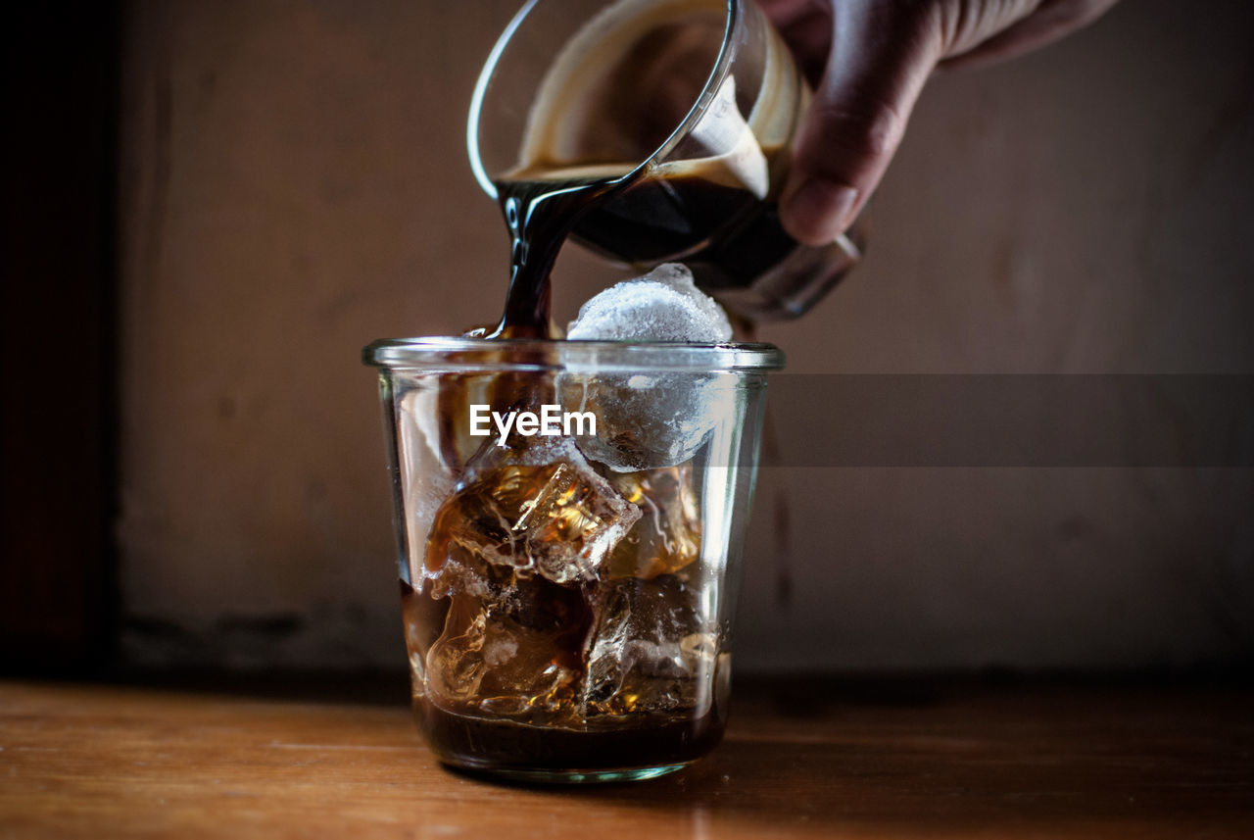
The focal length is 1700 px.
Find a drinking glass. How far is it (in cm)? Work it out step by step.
Position in the image: (571, 546)
Edge pixels: (571, 342), (571, 778)
Apparent size = 778 − 342 = 436 px
Real size ≈ 9.1 cm
Distance = focal length × real size ÷ apparent size = 1700 × 9.1 ÷ 436 = 35.5 cm
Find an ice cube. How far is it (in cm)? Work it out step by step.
Position in the image: (528, 524)
Edge pixels: (428, 552), (623, 499)
Apparent size = √((623 − 428)² + (552 − 499)²) = 202 px
Real size ≈ 4.2 cm
Distance = focal length × real size ÷ apparent size = 1700 × 4.2 ÷ 202 = 35.3 cm
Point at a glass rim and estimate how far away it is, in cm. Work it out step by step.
Position in the image: (568, 355)
Edge pixels: (361, 351), (783, 359)
Apparent size = √((783 − 361)² + (359 − 351)²) = 422 px
Real size ≈ 8.5 cm
Distance = focal length × real size ÷ apparent size = 1700 × 8.5 ÷ 422 = 34.2 cm
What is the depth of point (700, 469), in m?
0.364
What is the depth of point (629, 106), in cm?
40.2
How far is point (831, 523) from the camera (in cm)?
49.0
